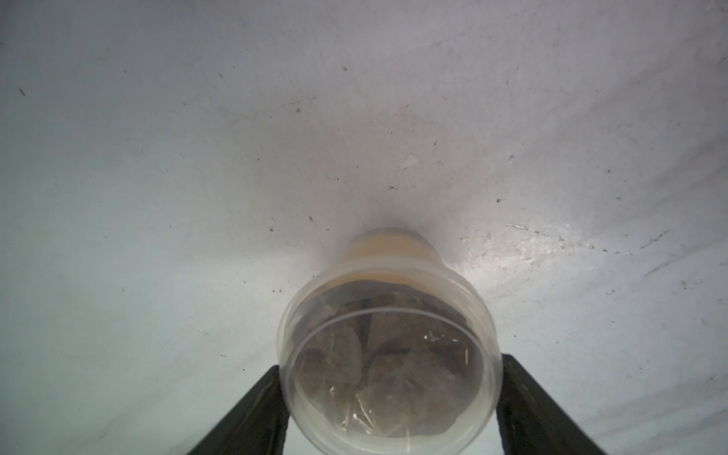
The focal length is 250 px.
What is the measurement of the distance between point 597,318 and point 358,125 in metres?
0.158

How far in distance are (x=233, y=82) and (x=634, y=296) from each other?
222 mm

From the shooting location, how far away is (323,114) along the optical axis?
117mm

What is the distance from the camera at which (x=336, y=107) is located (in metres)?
0.115

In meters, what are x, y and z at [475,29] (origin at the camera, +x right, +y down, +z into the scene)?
(0.040, -0.074, 0.101)

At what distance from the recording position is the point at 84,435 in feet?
0.716

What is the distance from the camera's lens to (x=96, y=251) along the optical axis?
6.07 inches

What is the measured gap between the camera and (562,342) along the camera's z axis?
0.476 ft

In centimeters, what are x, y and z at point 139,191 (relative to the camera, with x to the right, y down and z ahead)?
(-12.8, -1.9, 13.9)

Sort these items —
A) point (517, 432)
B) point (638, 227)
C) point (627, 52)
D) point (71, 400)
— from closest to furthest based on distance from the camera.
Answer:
point (517, 432), point (627, 52), point (638, 227), point (71, 400)

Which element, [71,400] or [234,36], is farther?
[71,400]

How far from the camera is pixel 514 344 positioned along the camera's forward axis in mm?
148

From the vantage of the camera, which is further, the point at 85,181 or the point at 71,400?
the point at 71,400

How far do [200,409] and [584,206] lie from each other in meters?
0.279

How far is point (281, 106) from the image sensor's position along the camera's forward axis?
118 millimetres

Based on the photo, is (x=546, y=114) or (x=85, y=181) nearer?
(x=546, y=114)

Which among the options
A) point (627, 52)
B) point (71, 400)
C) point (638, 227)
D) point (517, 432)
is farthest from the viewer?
point (71, 400)

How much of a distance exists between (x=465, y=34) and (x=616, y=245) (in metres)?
0.117

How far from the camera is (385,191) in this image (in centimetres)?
12.5

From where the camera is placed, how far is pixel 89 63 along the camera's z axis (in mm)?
120

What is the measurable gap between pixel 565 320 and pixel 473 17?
0.147 meters

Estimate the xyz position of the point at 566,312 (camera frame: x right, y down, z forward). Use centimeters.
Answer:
(10.4, 4.3, 13.9)

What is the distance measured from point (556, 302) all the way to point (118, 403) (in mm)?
320
